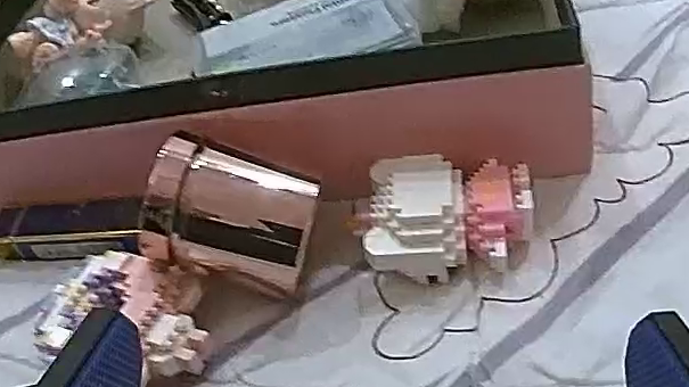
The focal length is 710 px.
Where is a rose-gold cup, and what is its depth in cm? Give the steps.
Position in the image: (219, 210)
Endpoints: (146, 190), (309, 238)
Span in pixels = √((309 - 146)² + (238 - 190)²) = 170 px
Real span ≈ 5.2 cm
Depth = focal length × real span / span in pixels = 710 × 5.2 / 170 = 21.7 cm
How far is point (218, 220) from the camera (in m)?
0.208
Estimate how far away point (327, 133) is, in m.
0.236
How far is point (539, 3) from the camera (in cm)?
30.3
